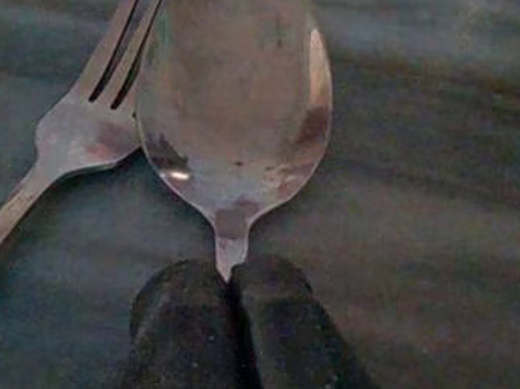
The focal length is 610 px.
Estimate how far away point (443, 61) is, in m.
0.134
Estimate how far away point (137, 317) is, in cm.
9.5
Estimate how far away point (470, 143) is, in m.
0.122
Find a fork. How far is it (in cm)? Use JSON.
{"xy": [85, 133], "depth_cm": 11.8}
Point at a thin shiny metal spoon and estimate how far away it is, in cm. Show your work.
Pixel: (234, 114)
Endpoints: (137, 107), (331, 107)
Apparent size = 331 - 137 = 194 px
Actual size ≈ 4.0 cm
Depth = focal length * actual size / apparent size = 610 * 4.0 / 194 = 12.6 cm
